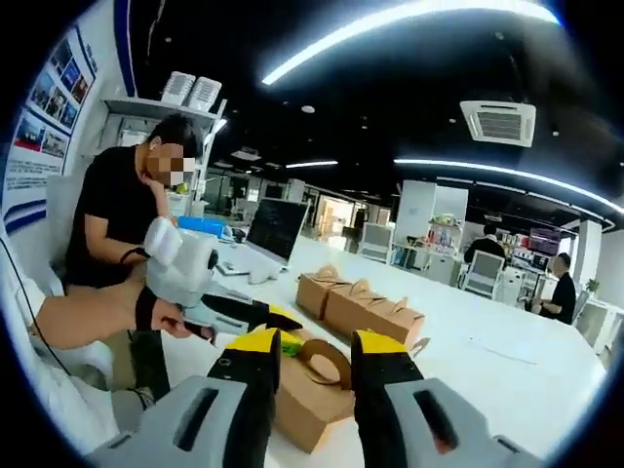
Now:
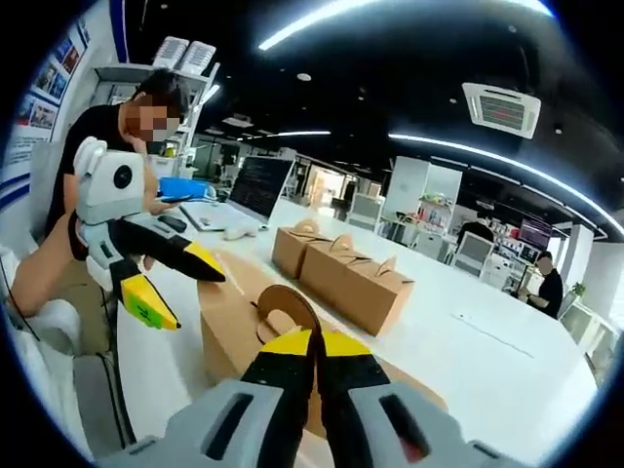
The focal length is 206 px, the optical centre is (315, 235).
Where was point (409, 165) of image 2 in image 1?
[417, 188]
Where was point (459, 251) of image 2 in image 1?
[471, 270]
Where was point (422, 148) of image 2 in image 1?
[428, 170]
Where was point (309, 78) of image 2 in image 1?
[313, 110]
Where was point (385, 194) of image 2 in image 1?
[395, 219]
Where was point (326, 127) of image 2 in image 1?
[332, 157]
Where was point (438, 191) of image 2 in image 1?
[446, 212]
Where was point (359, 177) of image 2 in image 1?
[368, 204]
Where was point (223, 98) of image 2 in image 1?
[231, 132]
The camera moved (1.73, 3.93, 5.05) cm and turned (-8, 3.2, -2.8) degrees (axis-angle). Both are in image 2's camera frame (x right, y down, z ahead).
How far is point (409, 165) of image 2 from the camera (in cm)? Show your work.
In image 1: (417, 188)
Lens distortion: too large to triangulate
Estimated depth ≈ 476.0 cm
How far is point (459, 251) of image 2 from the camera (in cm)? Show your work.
In image 1: (471, 270)
Lens distortion: too large to triangulate
Estimated depth ≈ 207.8 cm
